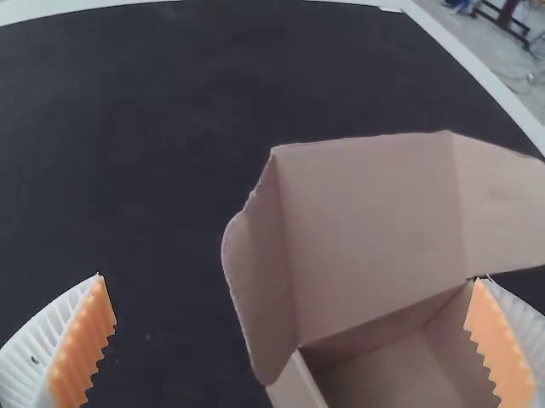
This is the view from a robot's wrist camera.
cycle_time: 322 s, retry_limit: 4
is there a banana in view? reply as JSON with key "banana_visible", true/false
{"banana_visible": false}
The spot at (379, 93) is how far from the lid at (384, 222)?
Measured point to point, the lid at (384, 222) and the spot at (379, 93) are 17.0 in apart.
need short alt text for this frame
Open cardboard box on a black surface
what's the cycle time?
322 s
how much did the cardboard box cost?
Can't tell from the photo
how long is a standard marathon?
A marathon is about 42.195 km long.
